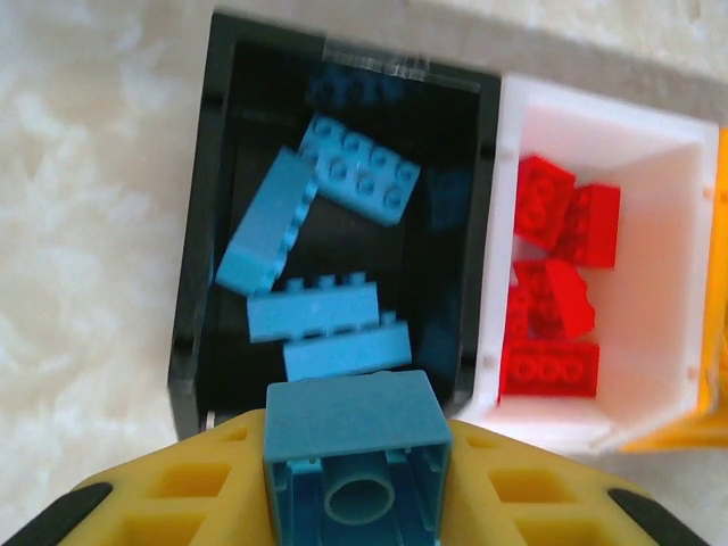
How much distance lies between the spot at pixel (572, 383) and the blue lego at (355, 428), point to point? 8.9 in
How much distance lies between the spot at pixel (411, 239) and the spot at pixel (400, 107), point to point? 2.8 in
How much distance lies between the spot at pixel (148, 339) and the spot at pixel (455, 124), point to point? 7.3 in
How much distance lies between the spot at pixel (503, 305) and the spot at pixel (598, 312), point to point? 4.3 in
